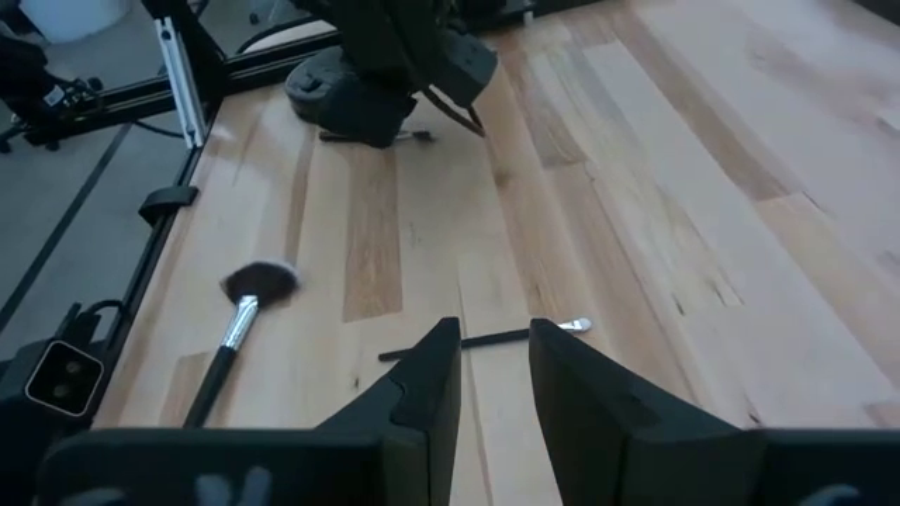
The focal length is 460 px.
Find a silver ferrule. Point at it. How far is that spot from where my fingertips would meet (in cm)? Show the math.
Where the fingertips would meet: at (495, 333), depth ~ 10.9 cm
Silver ferrule: at (248, 304), depth ~ 35.5 cm
Forward = object depth - fingertip depth = 35.5 - 10.9 = 24.6 cm
Right of the fingertips ~ -16.9 cm
Down from the fingertips ~ 2.0 cm
Straight-line distance = sqrt(forward**2 + right**2 + down**2) = sqrt(24.6**2 + (-16.9)**2 + 2.0**2) = 29.9 cm
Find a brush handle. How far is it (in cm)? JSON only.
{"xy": [220, 367], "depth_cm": 32.3}
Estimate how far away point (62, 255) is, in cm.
188.1
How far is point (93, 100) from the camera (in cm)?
62.3
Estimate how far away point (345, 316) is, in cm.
33.8
